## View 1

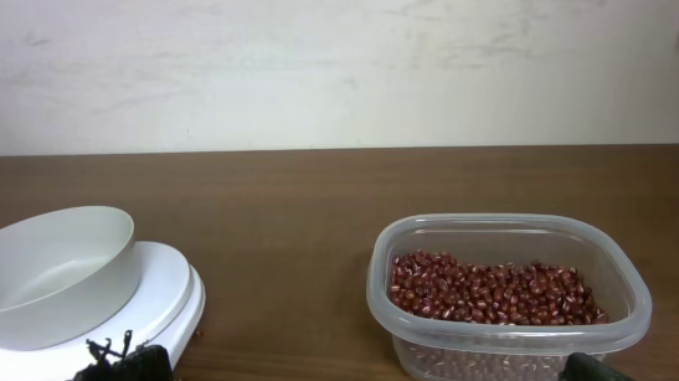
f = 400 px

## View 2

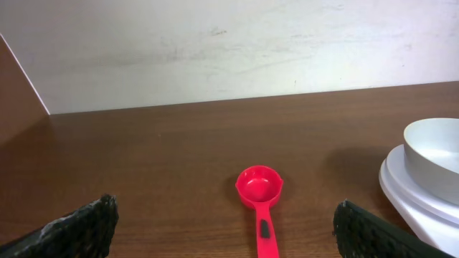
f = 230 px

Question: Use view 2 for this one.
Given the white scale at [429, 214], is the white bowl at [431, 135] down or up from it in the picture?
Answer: up

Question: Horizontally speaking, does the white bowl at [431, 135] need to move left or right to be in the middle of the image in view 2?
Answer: left

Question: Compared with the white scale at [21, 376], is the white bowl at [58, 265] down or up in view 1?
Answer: up

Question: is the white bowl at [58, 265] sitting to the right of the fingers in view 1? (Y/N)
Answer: N

